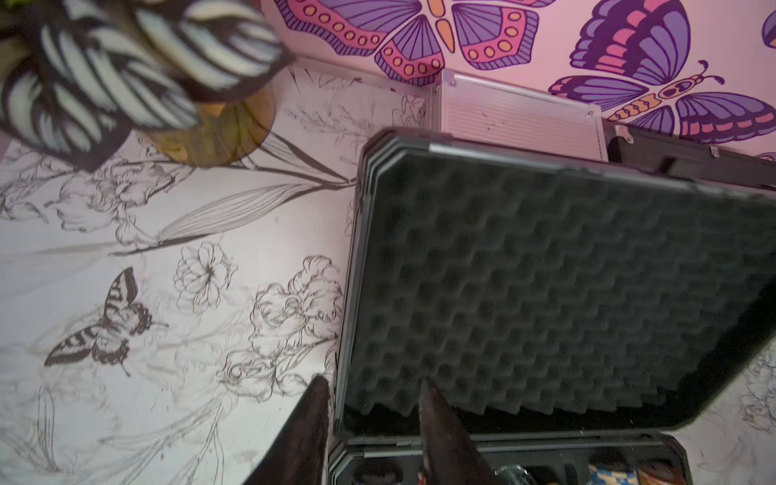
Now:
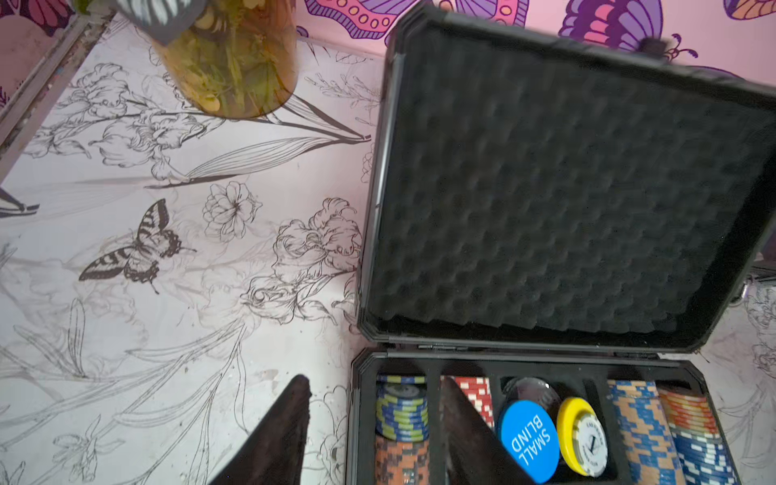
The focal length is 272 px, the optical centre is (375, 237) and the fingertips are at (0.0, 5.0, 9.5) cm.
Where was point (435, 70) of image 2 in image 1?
[417, 185]
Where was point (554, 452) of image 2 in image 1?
out of view
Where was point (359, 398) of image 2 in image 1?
out of view
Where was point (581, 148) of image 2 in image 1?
[584, 252]
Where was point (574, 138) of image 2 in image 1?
[578, 243]
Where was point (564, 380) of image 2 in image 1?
[545, 465]
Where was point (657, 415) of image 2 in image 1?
out of view
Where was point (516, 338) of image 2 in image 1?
[499, 429]
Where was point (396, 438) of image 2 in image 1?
out of view
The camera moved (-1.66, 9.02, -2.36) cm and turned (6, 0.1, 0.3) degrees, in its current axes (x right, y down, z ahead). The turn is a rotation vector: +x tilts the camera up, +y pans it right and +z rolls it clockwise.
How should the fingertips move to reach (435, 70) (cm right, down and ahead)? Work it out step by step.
Match in image 1: (417, 185)
Lens distortion: small
Without the rotation = (417, 185) rotated by (-6, -0.1, -0.3) degrees = (416, 214)
Parallax in y = 214 - 70 = 144 px
Pixels from centre = 214 - 237 = -23 px
Depth = (focal length · move down - pixels from centre · move ahead) / parallax = (272 · 9.02 - (-23) · (-2.36)) / 144 = (2453.44 - 54.28) / 144 = 2399.16 / 144 = 16.7 cm
Right of the camera ≈ 3.7 cm
Down from the camera ≈ -9.6 cm
From the fingertips = (right, down, depth) - fingertips = (3.7, -9.6, 16.7) - (0.0, 5.0, 9.5) = (3.7, -14.6, 7.2) cm
Would the fingertips close on that exact spot? no
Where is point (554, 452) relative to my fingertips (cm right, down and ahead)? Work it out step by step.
Match in image 1: out of view, so can't triangulate
Depth ≈ 20.6 cm
Right of the camera ≈ 13.6 cm
Down from the camera ≈ 15.3 cm
From the fingertips = (right, down, depth) - fingertips = (13.6, 15.3, 20.6) - (0.0, 5.0, 9.5) = (13.6, 10.3, 11.1) cm
Would the fingertips close on that exact spot? no
